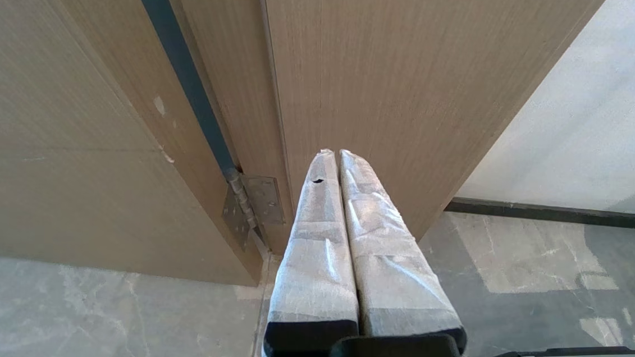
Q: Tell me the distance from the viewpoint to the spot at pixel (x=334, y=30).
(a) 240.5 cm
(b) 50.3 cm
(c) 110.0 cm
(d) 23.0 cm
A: d
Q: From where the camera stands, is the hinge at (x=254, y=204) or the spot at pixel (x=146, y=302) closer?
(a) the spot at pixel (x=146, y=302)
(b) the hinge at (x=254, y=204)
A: b
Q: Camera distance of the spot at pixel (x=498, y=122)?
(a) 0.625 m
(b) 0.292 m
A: b
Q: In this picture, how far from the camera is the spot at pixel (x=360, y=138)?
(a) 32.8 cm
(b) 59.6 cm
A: a
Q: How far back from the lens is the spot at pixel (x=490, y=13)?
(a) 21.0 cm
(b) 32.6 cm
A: a
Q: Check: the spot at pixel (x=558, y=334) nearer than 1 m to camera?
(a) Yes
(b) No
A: a
